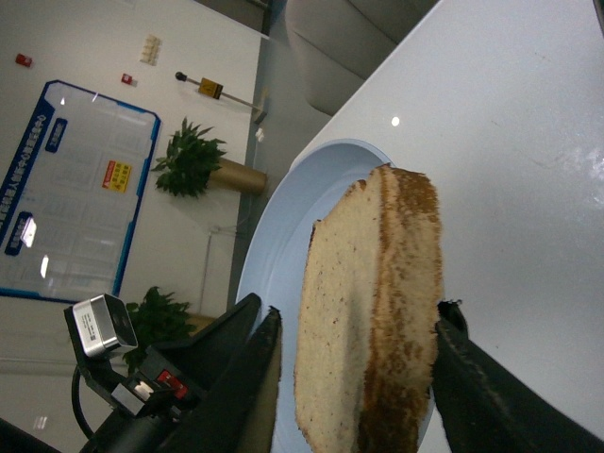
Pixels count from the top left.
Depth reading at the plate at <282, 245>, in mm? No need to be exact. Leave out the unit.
306
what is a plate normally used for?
serving food
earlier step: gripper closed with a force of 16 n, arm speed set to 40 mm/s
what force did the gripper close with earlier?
it closed with a force of 16 n.
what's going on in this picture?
a black gripper is holding a slice of bread over a plate on a white table, with potted plants and a notice board in the background.
